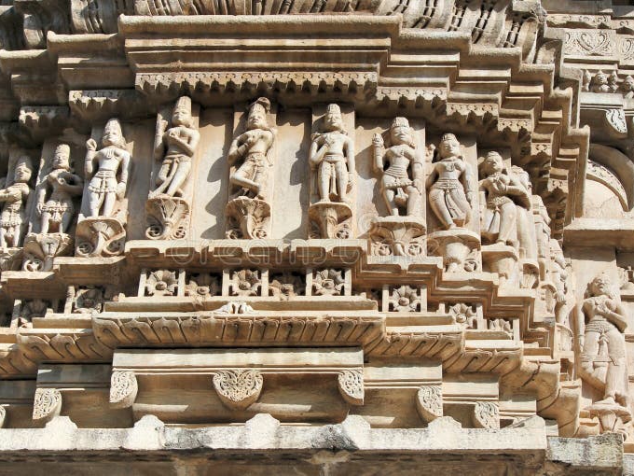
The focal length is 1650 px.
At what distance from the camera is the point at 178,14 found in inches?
531

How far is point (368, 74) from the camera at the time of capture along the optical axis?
43.5ft

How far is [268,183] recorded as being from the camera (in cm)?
1276

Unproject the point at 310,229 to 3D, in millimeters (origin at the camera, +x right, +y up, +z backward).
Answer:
(-53, 67, -12531)

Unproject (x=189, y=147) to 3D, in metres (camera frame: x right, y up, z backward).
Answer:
(-1.00, 0.70, -12.90)

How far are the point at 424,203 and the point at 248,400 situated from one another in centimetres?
235

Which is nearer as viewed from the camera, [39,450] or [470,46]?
[39,450]

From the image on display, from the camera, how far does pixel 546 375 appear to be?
39.6ft

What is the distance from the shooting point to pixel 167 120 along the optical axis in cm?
1321

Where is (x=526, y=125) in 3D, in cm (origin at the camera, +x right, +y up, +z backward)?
(173, 93, -1366)

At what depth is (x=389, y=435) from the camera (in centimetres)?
1062

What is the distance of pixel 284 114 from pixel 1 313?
2770mm

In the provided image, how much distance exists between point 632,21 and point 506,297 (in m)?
5.46

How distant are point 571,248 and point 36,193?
4.90m

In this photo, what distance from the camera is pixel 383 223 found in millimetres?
12502

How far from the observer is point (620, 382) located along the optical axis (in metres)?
13.9

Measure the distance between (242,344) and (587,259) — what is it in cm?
443

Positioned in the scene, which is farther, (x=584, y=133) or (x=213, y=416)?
(x=584, y=133)

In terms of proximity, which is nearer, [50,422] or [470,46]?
[50,422]

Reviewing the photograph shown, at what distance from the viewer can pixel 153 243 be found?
1213 cm

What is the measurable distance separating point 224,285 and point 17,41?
3.61 m
